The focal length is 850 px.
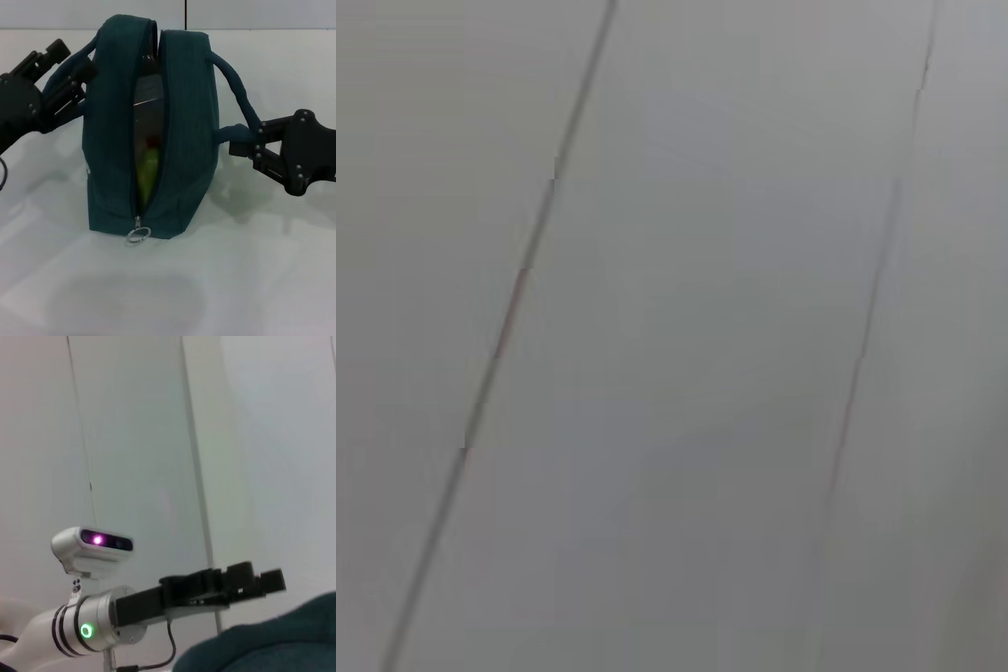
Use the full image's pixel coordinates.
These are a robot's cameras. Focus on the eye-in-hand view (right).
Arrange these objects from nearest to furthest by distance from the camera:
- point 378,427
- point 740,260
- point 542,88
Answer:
1. point 378,427
2. point 542,88
3. point 740,260

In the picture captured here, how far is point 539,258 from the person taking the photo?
487 mm

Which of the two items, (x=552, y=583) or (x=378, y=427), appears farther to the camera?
(x=552, y=583)

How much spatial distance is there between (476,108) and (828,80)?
0.355m

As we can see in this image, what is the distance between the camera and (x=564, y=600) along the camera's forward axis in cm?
51.1

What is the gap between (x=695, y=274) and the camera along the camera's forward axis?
59.0cm

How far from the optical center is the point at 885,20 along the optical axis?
77.3cm

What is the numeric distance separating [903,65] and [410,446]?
589mm

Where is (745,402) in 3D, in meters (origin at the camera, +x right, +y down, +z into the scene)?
(0.055, 0.050, 0.637)

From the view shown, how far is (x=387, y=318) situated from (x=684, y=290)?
22.4 centimetres

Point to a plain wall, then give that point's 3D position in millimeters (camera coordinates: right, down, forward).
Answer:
[645,338], at (-18, 1, 553)

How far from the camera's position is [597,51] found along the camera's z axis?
1.699 feet

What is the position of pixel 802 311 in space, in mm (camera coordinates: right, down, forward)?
(105, -20, 690)

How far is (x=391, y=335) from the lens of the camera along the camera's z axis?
1.371 ft

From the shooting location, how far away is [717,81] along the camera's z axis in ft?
1.978

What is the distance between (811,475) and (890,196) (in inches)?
10.61

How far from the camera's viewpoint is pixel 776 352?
66.5 cm

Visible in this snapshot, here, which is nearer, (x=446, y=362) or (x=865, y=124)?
(x=446, y=362)
